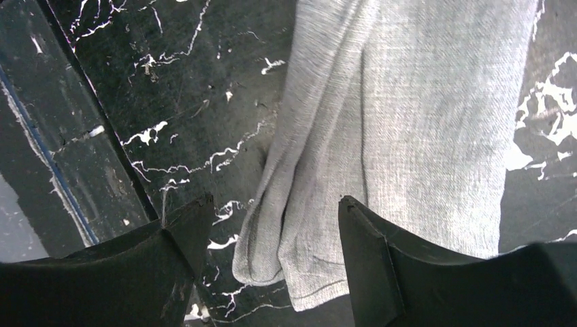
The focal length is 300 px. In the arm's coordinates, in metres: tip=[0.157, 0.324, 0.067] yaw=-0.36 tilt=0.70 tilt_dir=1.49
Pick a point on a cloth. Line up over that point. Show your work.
Cloth: pixel (395, 122)
Spot straight below the gripper: (281, 192)
Error right in the image ≈ 0.062 m
Error up in the image ≈ 0.037 m
Image right, in the arm's axes = (cos(yaw), sin(yaw)) = (cos(-0.36), sin(-0.36)) = (0.936, -0.352)
Image up, in the arm's axes = (-sin(yaw), cos(yaw)) = (0.352, 0.936)
Move = error right × image right + error up × image up = 0.062 × (0.936, -0.352) + 0.037 × (0.352, 0.936) = (0.071, 0.013) m
Goal = tip + move = (0.157, 0.324) + (0.071, 0.013) = (0.228, 0.337) m
Distance to move = √(0.071² + 0.013²) = 0.072 m
Lined up before the move (within 0.02 m)? 0.072 ≥ 0.02, so no
